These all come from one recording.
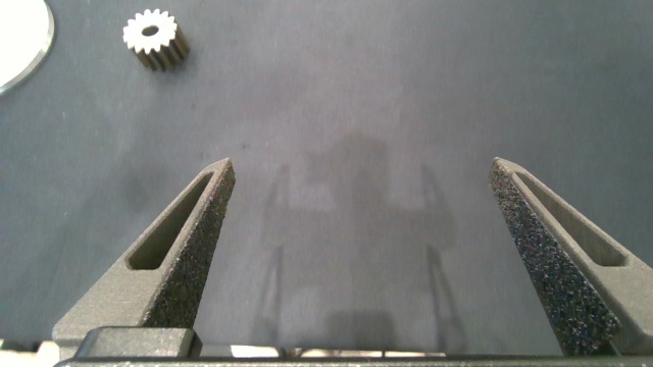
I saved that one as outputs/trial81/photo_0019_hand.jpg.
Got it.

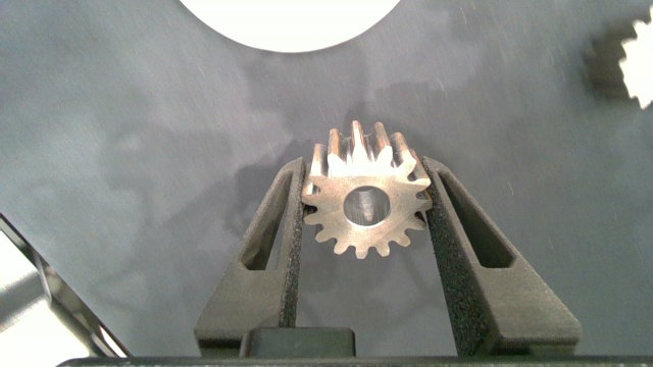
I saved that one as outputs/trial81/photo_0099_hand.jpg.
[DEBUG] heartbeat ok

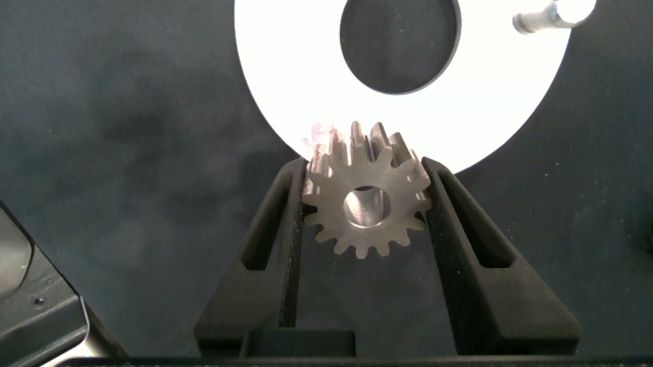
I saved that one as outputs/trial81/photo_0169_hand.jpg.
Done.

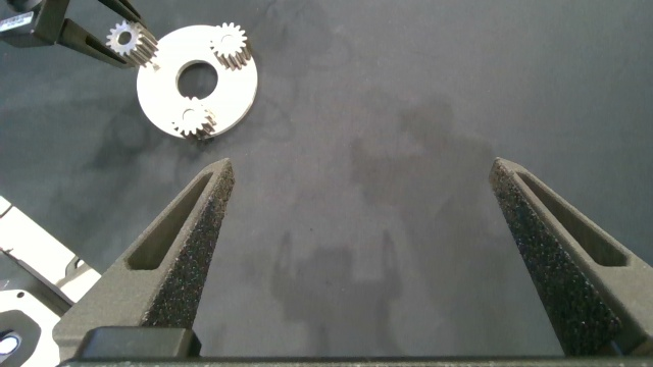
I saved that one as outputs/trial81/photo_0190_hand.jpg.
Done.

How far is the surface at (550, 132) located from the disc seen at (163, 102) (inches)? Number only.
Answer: 17.3
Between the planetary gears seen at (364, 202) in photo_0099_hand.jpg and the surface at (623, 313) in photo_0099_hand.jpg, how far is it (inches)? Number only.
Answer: 8.7
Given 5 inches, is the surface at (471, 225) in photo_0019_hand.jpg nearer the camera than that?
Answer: no
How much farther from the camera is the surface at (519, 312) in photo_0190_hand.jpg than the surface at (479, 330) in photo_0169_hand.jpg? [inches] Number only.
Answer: 10.6
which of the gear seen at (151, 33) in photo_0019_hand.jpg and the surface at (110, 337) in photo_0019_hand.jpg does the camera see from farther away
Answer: gear seen at (151, 33) in photo_0019_hand.jpg
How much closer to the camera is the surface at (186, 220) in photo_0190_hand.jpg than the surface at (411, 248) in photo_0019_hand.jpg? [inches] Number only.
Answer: 5.2
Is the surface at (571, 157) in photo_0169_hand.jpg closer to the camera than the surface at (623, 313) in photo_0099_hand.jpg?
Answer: yes
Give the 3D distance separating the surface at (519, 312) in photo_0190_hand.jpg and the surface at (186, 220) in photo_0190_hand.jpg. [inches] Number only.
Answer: 14.4
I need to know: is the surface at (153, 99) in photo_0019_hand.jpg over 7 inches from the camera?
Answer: yes
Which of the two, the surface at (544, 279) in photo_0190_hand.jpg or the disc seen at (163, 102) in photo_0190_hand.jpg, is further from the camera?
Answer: disc seen at (163, 102) in photo_0190_hand.jpg
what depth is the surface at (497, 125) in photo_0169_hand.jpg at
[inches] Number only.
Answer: 5.8
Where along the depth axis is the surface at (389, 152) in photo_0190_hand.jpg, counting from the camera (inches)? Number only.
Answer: 14.6
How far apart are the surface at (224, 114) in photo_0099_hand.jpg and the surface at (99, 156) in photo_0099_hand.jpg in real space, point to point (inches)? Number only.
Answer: 3.0
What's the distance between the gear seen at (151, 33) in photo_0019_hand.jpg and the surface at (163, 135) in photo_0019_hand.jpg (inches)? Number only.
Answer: 3.5
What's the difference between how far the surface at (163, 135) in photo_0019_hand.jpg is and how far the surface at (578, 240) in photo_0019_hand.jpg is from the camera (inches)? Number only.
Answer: 6.6
